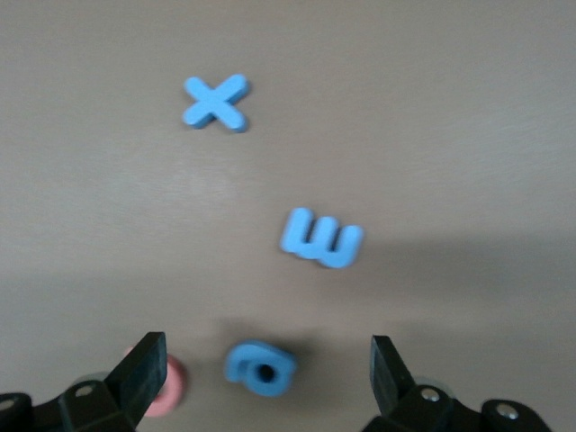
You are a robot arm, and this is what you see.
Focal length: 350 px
### Is point [84, 271] less than 20 in from the camera? Write 1 for yes and 0 for no.
1

### How far is point [200, 138] from me, looking through this camera? Tell me briefly.
In this image, the depth of point [200, 138] is roughly 7.6 in.

### If I'm looking through this camera, how far away is point [186, 351]? Tell me briefly.
Along the camera's viewing axis, point [186, 351] is 7.6 in out.

